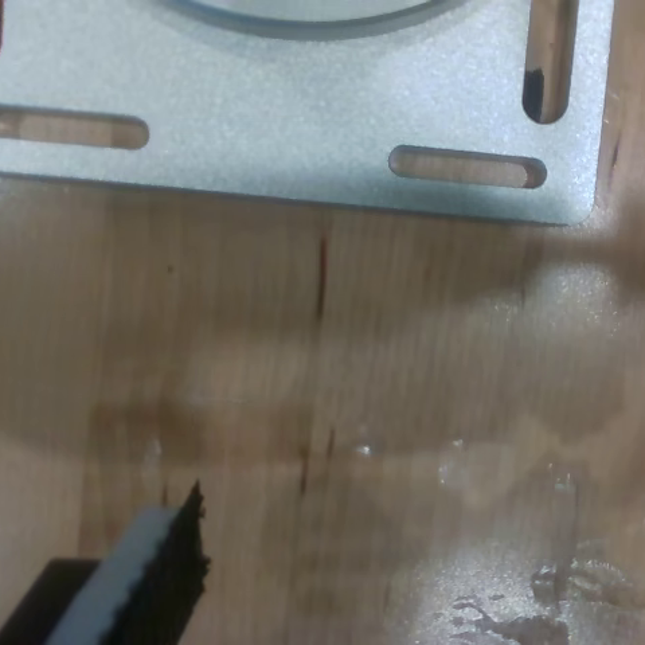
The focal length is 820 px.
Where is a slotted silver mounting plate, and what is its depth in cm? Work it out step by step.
Position in the image: (286, 117)
Endpoints: (66, 111), (602, 111)
Span in pixels = 602 − 66 = 536 px
Real span ≈ 10.3 cm
Distance from the camera = focal length × real span / span in pixels = 820 × 10.3 / 536 = 15.8 cm
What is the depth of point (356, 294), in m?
0.169
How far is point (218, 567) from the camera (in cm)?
17.2
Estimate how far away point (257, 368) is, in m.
0.168
